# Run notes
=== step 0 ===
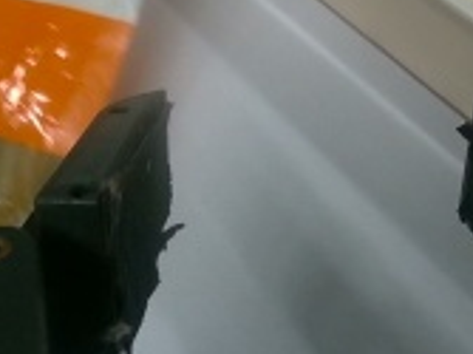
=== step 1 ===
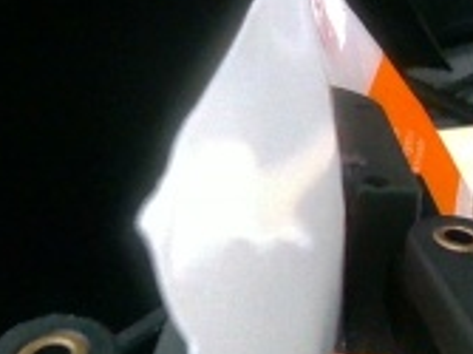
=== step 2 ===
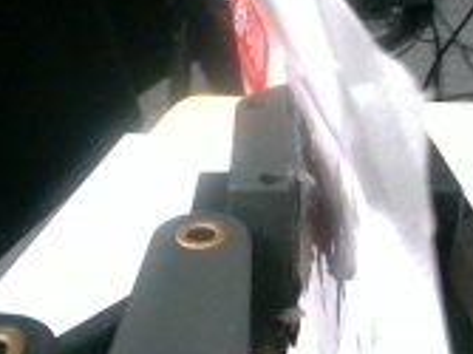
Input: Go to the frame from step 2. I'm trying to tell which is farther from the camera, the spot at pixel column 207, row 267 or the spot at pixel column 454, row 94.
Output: The spot at pixel column 454, row 94.
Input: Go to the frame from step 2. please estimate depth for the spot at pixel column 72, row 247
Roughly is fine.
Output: About 46 cm.
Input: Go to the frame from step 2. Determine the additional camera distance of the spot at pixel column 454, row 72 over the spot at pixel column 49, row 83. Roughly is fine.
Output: About 28 cm.
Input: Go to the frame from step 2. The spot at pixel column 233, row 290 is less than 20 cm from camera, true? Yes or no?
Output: Yes.
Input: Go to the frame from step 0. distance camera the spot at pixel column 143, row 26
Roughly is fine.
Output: About 17 cm.
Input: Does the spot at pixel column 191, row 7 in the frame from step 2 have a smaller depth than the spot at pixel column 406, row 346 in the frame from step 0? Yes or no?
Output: No.
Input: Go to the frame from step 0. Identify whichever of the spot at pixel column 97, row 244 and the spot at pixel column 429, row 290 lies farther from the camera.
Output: The spot at pixel column 429, row 290.
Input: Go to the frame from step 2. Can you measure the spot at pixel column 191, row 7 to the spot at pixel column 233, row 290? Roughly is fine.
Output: About 142 cm.
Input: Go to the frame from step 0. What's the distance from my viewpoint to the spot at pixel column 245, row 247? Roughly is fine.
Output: About 14 cm.
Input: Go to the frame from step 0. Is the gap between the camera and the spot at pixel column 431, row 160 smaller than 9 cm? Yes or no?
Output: No.
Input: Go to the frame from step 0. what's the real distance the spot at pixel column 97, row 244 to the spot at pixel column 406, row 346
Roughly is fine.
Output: About 8 cm.
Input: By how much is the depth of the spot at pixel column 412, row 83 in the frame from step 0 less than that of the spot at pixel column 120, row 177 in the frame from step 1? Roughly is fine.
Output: 101 cm.
